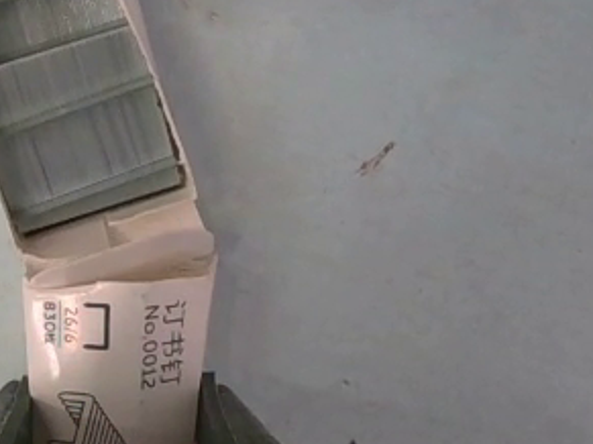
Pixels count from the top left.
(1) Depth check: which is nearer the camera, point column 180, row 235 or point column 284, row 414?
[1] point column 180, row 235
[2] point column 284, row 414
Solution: [1] point column 180, row 235
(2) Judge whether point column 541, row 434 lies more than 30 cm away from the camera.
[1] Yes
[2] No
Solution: [2] No
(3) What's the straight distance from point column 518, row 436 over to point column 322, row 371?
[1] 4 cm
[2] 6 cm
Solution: [1] 4 cm
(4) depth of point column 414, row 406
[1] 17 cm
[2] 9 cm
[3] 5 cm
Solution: [1] 17 cm
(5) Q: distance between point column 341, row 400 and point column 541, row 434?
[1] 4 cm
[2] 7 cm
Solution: [1] 4 cm
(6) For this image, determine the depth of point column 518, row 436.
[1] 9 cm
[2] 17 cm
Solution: [2] 17 cm
